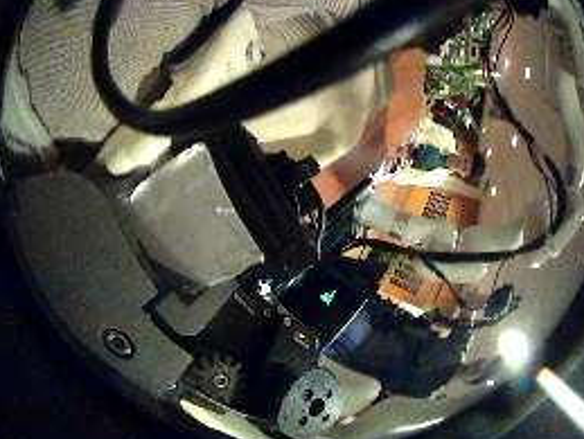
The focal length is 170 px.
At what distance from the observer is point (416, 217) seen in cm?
44.8

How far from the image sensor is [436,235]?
39.7 cm

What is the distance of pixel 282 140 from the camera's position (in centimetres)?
16.4

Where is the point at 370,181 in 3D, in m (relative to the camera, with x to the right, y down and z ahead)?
(0.265, -0.114, 0.535)

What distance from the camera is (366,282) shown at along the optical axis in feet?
1.566

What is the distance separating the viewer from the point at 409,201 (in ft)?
16.021

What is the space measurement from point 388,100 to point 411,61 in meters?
0.260

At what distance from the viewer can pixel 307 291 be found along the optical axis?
538 mm

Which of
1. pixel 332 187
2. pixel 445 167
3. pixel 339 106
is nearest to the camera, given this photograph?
pixel 339 106

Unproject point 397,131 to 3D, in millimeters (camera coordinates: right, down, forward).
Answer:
(327, -240, 411)

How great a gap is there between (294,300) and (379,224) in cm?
33.9

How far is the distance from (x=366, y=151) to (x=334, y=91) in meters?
0.173

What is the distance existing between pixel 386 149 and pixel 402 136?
15.9 centimetres

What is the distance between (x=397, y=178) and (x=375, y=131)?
112.1 cm

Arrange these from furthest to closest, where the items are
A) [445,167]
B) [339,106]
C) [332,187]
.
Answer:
[445,167]
[332,187]
[339,106]

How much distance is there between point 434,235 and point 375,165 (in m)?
0.270

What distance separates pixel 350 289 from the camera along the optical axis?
0.478m

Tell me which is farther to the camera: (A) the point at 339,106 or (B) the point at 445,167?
(B) the point at 445,167

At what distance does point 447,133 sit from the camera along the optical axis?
0.836 m

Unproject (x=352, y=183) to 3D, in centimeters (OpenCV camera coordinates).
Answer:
(12.2, -6.7, 32.8)

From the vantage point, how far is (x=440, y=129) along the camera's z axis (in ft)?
2.804
